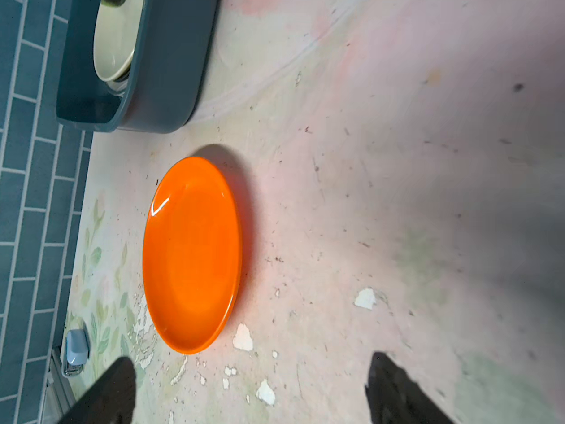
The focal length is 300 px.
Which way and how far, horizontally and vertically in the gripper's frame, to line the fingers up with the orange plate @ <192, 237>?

4.5 centimeters to the left / 6.6 centimeters down.

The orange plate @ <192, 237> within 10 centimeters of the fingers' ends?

No.

